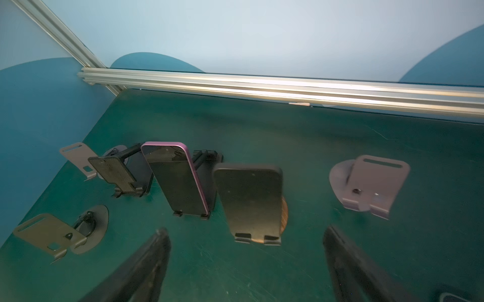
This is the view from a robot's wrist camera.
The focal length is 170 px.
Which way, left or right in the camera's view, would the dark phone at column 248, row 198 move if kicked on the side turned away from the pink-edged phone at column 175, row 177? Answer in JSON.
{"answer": "left"}

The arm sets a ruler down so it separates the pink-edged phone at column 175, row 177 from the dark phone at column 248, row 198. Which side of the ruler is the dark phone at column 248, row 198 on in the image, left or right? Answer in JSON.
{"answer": "right"}

